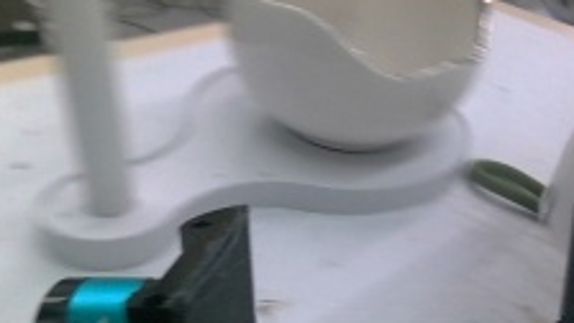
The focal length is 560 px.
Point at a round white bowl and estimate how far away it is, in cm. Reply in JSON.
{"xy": [360, 29], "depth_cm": 33.0}
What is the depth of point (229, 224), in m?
0.103
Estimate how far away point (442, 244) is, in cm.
27.2
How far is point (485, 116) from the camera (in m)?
0.407
